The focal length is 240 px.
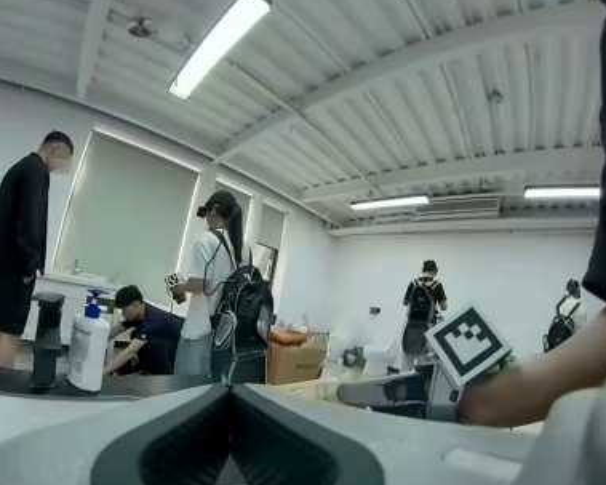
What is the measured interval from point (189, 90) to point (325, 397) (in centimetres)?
232.5

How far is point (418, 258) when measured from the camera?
4.503m

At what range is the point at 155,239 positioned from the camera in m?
2.722

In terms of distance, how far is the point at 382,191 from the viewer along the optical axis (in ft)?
13.194

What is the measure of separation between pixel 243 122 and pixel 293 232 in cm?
226.9

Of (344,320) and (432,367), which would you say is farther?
(344,320)

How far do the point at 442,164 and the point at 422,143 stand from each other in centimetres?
49.4

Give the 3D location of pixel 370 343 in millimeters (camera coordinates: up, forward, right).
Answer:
(-1887, 4540, 1355)

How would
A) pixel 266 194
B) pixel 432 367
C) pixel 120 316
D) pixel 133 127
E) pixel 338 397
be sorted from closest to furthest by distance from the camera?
pixel 432 367
pixel 338 397
pixel 120 316
pixel 133 127
pixel 266 194

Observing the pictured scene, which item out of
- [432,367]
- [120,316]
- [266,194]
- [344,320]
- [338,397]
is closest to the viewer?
[432,367]

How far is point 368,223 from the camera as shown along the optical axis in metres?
5.063

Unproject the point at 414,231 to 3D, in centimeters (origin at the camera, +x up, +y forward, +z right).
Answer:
(22.8, 464.8, 211.1)

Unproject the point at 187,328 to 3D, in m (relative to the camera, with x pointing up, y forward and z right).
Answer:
(-0.446, 1.085, -0.574)

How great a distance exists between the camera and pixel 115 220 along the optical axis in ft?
7.613

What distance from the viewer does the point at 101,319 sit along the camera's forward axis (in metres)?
0.341

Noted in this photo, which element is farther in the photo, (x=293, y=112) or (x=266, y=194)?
(x=266, y=194)

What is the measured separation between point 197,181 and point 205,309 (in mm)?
2677

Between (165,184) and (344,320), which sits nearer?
(165,184)

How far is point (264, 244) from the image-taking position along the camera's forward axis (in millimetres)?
4197

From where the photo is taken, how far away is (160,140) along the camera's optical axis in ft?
9.097

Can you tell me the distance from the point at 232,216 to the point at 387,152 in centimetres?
249.9

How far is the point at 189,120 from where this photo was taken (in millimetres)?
2657

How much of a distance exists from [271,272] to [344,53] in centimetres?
339.3
